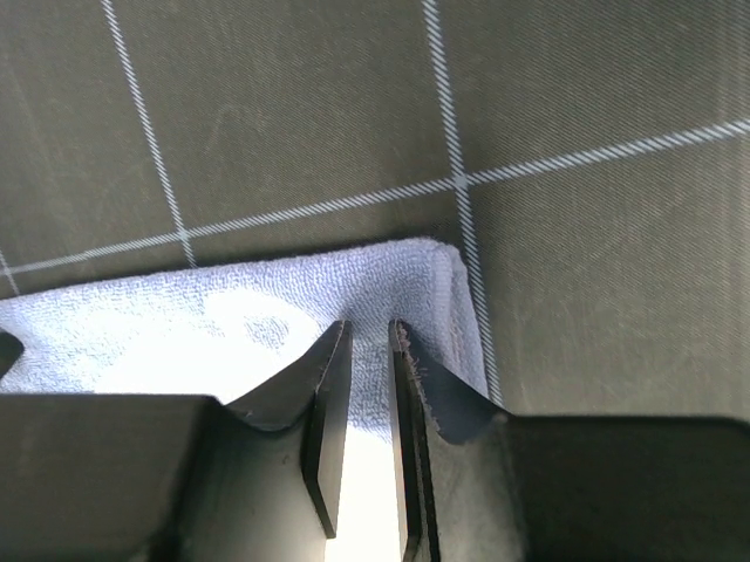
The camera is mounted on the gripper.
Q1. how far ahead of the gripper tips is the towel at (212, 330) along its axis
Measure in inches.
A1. roughly 0.6 in

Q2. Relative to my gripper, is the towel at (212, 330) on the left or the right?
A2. left

